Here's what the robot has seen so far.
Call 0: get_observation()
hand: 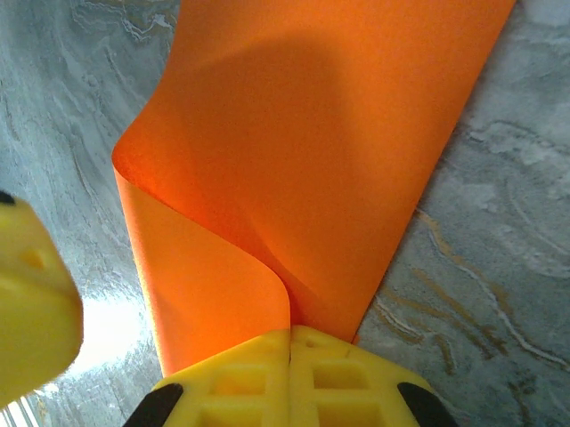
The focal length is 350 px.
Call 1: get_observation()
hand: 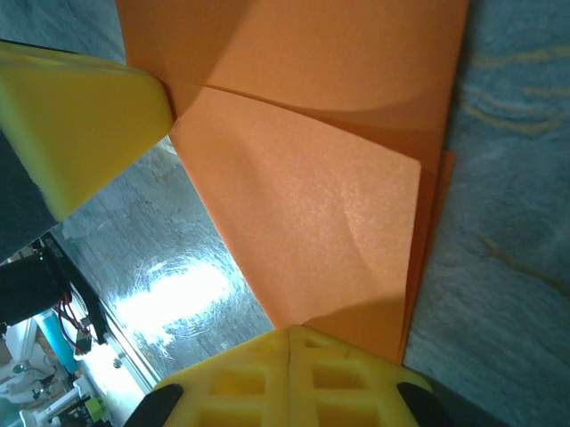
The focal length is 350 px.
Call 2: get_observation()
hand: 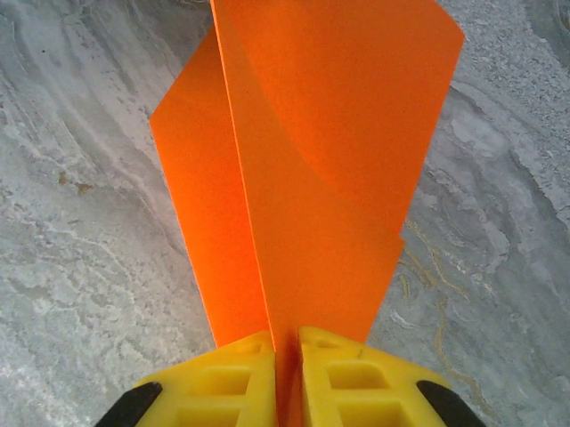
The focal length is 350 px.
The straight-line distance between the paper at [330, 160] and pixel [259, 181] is 3 centimetres.
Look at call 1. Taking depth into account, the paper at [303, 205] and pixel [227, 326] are 7 centimetres apart.
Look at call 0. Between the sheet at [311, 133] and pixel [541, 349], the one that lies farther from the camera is the sheet at [311, 133].
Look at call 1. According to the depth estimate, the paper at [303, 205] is 7 centimetres from the camera.
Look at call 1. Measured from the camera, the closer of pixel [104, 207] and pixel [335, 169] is pixel [335, 169].
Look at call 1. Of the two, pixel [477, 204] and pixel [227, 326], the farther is pixel [227, 326].
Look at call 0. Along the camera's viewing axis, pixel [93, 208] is 16 centimetres out.
